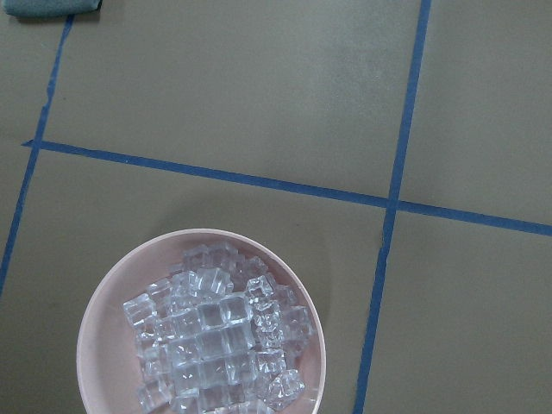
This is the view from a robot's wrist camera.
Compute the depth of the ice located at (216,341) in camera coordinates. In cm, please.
roughly 35.0 centimetres

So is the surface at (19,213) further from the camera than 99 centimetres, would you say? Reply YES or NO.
NO

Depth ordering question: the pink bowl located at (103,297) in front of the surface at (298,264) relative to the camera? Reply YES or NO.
YES

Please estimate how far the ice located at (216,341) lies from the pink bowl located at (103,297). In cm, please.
roughly 10.3 centimetres

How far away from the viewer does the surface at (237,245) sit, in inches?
roughly 13.6 inches

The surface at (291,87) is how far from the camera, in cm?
roughly 43.1 centimetres

